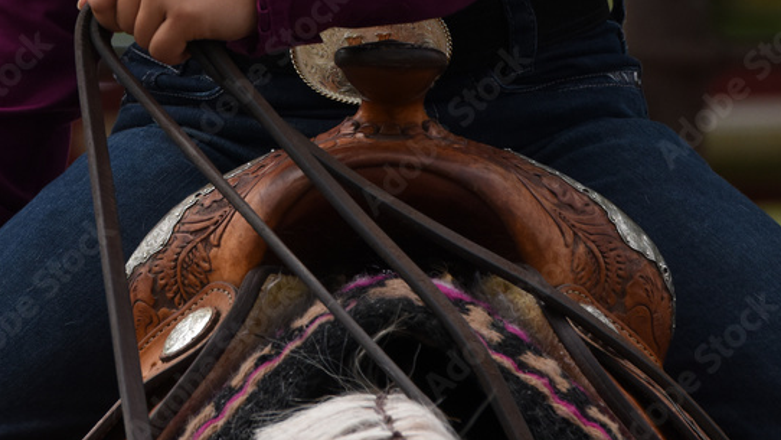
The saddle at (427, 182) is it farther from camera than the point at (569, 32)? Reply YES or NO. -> NO
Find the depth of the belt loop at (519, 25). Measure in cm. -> about 142.0 cm
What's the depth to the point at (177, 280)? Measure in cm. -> about 127.9 cm
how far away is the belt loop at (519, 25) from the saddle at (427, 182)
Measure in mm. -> about 211 mm
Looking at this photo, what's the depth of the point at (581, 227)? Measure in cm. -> about 128.3 cm
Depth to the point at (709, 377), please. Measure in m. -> about 1.418 m
